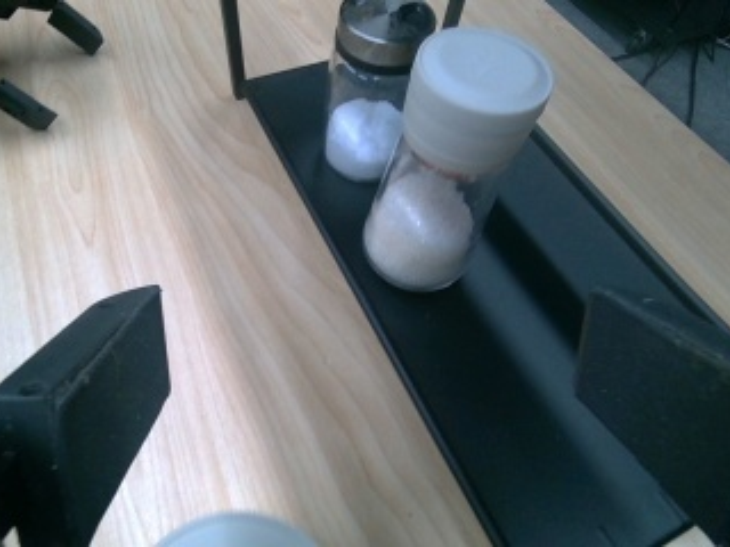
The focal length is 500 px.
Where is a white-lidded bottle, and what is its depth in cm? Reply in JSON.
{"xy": [480, 90], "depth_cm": 18.4}
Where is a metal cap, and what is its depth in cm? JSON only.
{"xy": [386, 28], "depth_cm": 25.4}
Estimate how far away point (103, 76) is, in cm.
38.9
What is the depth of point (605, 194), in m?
0.355
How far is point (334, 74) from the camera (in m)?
0.284
